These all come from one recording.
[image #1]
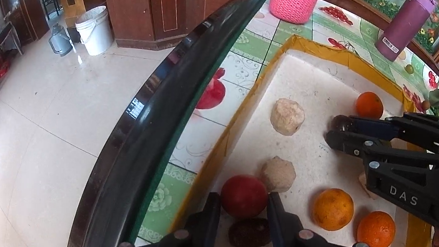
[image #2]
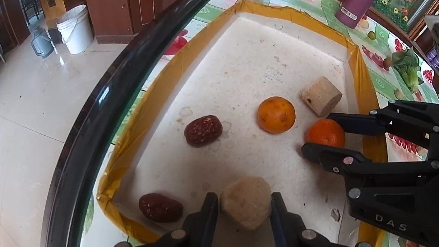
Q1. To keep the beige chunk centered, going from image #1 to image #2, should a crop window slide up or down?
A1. Down

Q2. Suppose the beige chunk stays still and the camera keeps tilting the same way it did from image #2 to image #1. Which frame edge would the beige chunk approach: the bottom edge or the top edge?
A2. The top edge

